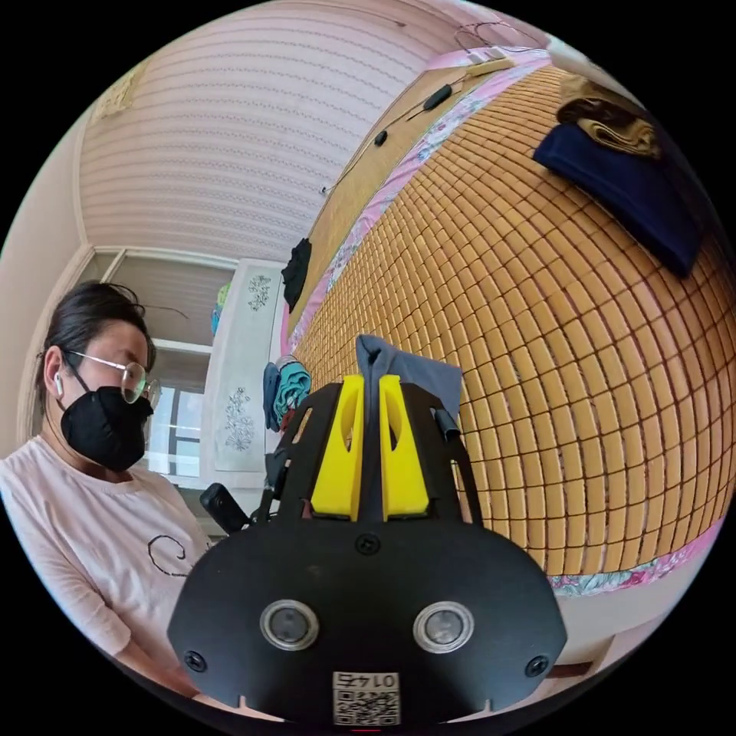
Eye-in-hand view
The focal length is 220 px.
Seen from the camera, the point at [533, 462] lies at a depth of seven inches.
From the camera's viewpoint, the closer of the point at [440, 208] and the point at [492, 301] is the point at [492, 301].
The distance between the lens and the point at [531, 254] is eight inches.
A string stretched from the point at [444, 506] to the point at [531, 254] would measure eleven inches.
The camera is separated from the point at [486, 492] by nine inches.
